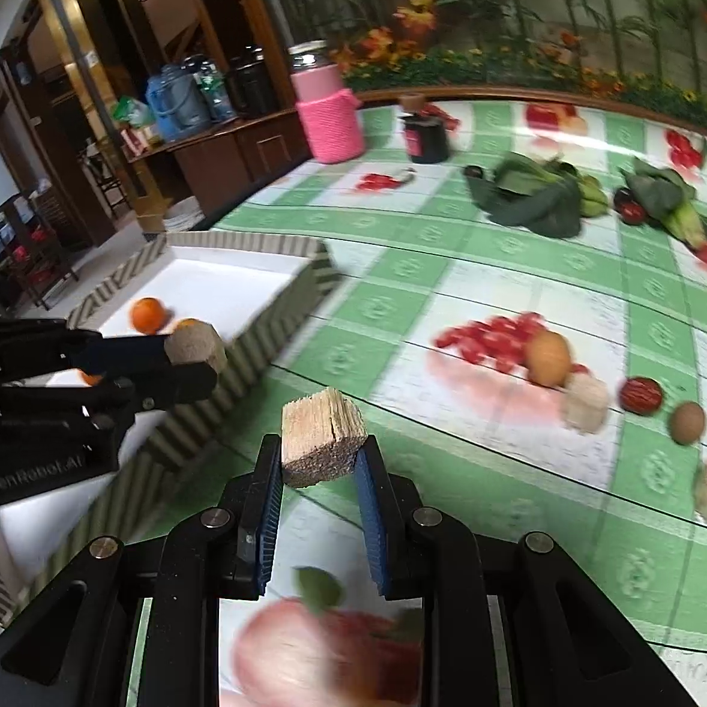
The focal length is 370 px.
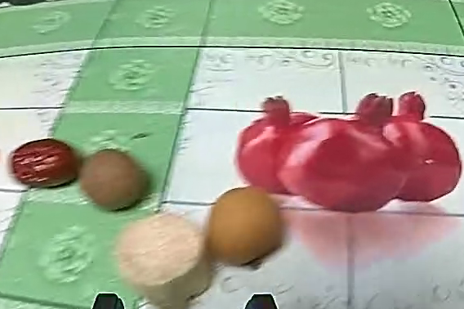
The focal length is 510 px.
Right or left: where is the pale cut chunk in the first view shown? right
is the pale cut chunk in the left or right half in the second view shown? left
